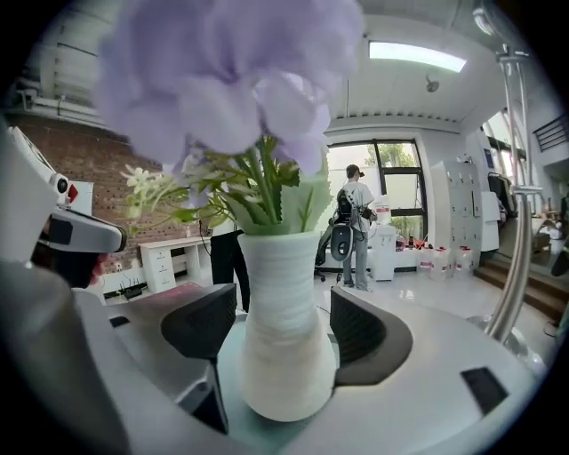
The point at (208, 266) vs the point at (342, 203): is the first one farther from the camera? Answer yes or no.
yes
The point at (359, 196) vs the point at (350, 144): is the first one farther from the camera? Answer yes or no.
no
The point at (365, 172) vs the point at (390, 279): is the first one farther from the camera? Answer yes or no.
yes
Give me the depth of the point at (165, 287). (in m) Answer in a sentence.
It's 1.46 metres away.
